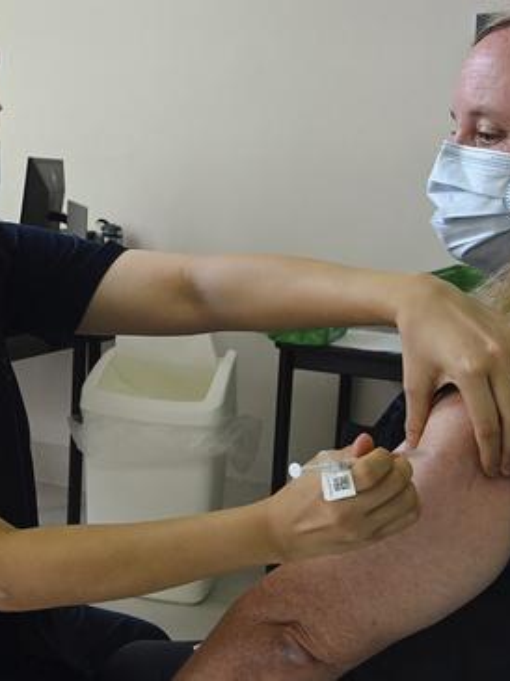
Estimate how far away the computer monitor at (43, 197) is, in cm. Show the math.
Edges: (50, 158), (42, 227)
Physical size ≈ 22.4 cm
Apparent size = √((50 − 42)² + (227 − 158)²) = 69 px
Focal length ≈ 960 px
Depth = focal length × physical size ÷ apparent size = 960 × 22.4 ÷ 69 = 311.7 cm
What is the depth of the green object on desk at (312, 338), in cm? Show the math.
Edges: (267, 336), (347, 332)
Physical size ≈ 21.0 cm
Apparent size = √((347 − 267)² + (336 − 332)²) = 80 px
Depth = focal length × physical size ÷ apparent size = 960 × 21.0 ÷ 80 = 252.0 cm
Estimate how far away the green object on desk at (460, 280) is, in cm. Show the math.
Edges: (430, 272), (485, 278)
Physical size ≈ 12.7 cm
Apparent size = √((485 − 430)² + (278 − 272)²) = 55 px
Depth = focal length × physical size ÷ apparent size = 960 × 12.7 ÷ 55 = 221.7 cm
